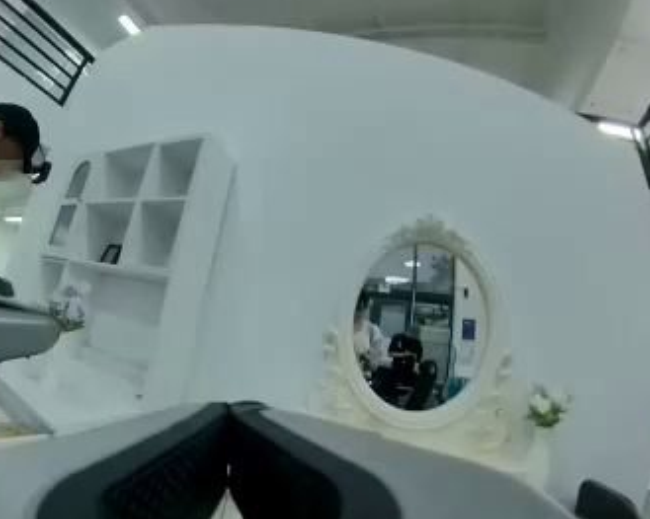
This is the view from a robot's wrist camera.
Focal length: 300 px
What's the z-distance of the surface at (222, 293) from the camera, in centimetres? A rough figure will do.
120 centimetres

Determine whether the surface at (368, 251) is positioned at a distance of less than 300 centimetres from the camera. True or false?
true

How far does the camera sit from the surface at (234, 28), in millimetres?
1796 millimetres

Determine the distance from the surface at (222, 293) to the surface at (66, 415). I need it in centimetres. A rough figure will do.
75 centimetres

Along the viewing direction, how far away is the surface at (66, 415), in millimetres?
630 millimetres

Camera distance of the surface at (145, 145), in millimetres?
1214 millimetres

